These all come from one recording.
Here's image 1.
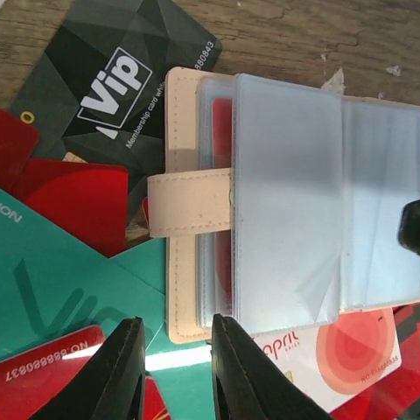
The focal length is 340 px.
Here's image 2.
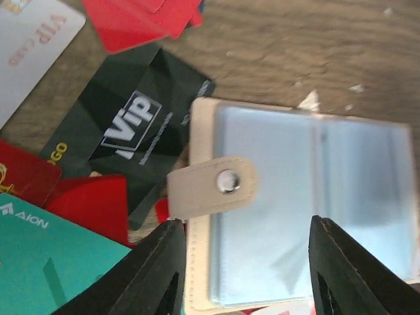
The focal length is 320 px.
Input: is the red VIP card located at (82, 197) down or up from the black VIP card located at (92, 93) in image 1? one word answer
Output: down
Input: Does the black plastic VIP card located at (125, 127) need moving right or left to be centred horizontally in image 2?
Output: right
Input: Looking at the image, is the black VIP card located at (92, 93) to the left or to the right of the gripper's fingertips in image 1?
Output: left
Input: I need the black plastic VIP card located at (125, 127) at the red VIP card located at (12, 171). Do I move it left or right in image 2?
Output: left
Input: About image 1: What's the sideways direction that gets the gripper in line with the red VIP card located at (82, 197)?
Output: left
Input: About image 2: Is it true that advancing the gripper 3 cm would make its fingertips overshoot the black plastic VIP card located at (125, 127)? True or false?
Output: false
